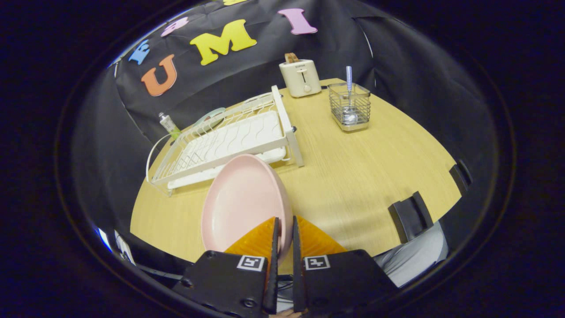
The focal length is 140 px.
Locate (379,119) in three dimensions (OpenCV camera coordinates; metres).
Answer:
(0.268, -0.144, 0.325)

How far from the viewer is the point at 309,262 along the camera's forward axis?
5.7 cm

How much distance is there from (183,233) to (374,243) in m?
0.370

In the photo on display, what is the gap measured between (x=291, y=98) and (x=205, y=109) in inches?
22.89

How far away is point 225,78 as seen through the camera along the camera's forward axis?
0.627 metres

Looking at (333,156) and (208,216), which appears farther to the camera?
(333,156)

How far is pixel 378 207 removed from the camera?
0.171 m

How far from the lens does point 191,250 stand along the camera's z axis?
0.186 m

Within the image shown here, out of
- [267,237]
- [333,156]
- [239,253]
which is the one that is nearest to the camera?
[239,253]

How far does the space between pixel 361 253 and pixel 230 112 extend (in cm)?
47.5

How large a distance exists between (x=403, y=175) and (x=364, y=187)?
3.65 inches

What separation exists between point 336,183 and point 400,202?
11.5cm

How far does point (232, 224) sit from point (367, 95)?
368 millimetres

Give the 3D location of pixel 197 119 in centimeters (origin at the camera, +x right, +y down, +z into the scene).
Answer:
(-59.7, -33.9, 78.0)

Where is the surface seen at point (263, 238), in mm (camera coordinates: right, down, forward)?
(-18, 67, 94)

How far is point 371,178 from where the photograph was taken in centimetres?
21.4

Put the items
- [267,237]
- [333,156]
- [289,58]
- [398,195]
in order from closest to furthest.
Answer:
[267,237] → [398,195] → [333,156] → [289,58]

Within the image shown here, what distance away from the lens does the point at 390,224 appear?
0.469 ft

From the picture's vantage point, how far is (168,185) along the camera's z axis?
30.9cm

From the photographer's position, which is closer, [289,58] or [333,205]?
[333,205]

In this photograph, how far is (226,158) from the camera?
23.0 cm

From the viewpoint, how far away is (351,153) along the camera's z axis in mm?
270

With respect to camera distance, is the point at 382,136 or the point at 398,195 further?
the point at 382,136
